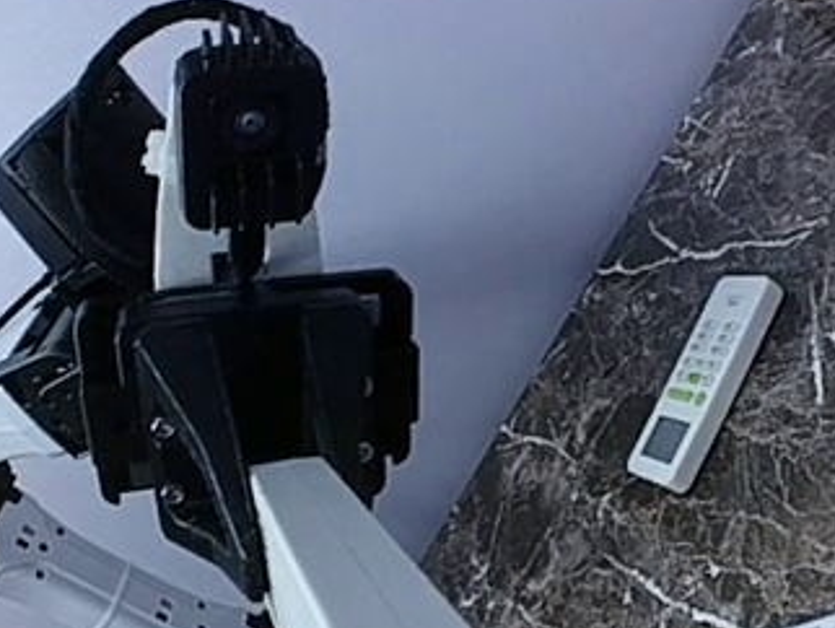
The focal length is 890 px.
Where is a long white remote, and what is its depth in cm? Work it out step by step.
Pixel: (711, 369)
Edges: (655, 482), (755, 277)
Span in the image = √((755 - 655)² + (482 - 277)²) = 228 px
Actual span ≈ 13.7 cm
Depth = focal length · actual span / span in the image = 890 · 13.7 / 228 = 53.5 cm
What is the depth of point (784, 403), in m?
0.46
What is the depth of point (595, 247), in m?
0.82
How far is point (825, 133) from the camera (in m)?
0.55
